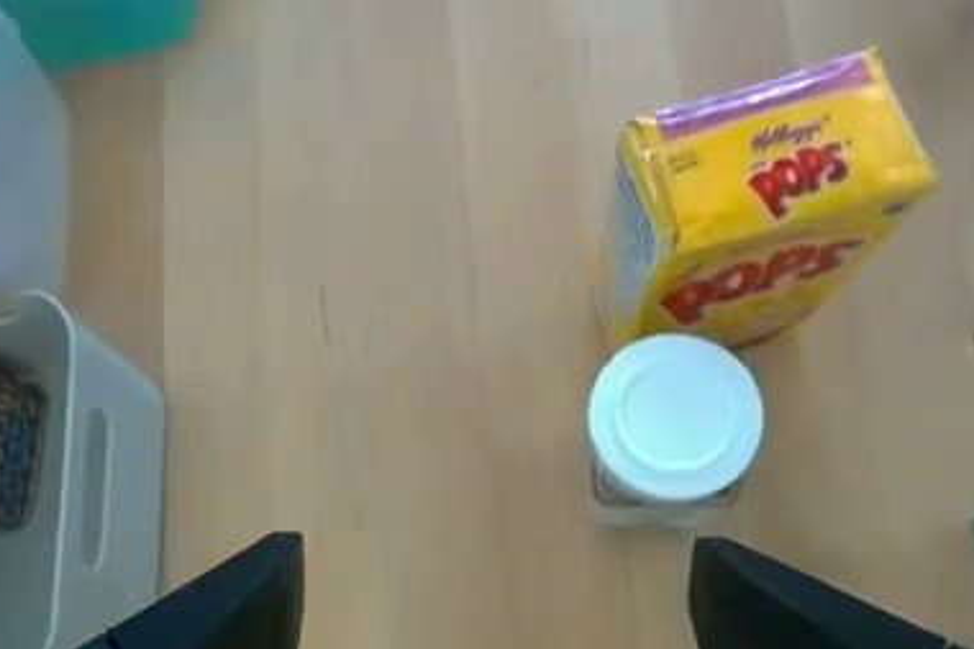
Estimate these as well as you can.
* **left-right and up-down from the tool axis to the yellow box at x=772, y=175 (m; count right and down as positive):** (0.08, -0.04)
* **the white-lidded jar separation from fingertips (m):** 0.12
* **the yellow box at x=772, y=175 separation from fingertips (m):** 0.15
